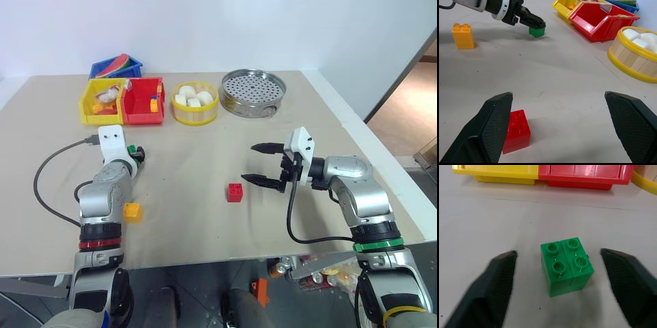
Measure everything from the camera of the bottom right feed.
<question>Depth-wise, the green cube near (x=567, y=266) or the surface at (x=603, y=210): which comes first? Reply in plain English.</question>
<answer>The closer one is the green cube near (x=567, y=266).</answer>
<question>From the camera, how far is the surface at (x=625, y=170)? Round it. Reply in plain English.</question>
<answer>The surface at (x=625, y=170) sits about 17 cm away.</answer>
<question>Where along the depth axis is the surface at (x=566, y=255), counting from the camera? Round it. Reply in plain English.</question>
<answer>Close to 10 cm.</answer>
